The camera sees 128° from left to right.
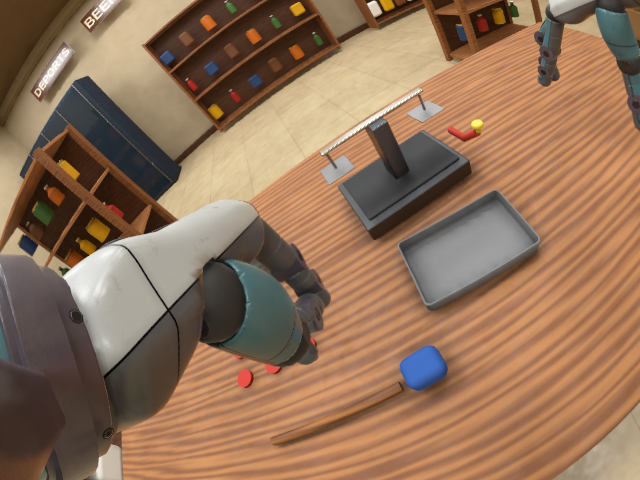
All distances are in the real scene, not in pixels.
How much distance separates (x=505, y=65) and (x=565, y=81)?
224mm

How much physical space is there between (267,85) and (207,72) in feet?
3.690

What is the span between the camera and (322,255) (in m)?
0.632

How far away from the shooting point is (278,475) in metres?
0.381

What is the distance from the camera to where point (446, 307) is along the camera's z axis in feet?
1.387

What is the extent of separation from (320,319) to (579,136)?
0.681m

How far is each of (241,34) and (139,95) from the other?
7.341 ft

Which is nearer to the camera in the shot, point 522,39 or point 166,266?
point 166,266

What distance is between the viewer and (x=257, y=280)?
10.3cm

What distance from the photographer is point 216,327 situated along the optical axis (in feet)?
0.289

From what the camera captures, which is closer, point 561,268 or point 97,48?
point 561,268

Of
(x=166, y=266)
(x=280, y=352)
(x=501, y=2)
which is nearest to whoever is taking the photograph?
(x=166, y=266)

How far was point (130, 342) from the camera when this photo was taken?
56 millimetres

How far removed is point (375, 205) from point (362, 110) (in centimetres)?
232.1

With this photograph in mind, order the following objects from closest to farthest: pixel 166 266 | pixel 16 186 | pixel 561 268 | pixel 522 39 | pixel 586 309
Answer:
pixel 166 266
pixel 586 309
pixel 561 268
pixel 522 39
pixel 16 186

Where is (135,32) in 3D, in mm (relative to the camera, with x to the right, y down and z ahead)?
(-3289, -3699, 3420)

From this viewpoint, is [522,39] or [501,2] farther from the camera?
[501,2]

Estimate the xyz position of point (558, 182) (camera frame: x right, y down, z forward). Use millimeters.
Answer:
(458, -110, 411)

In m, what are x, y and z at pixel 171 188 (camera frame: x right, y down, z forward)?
(-2.612, -0.906, 4.541)

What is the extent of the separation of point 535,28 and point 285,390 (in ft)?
4.967

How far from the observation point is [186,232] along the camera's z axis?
95mm

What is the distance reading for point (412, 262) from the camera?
19.72 inches

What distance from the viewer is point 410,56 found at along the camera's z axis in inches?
110.86
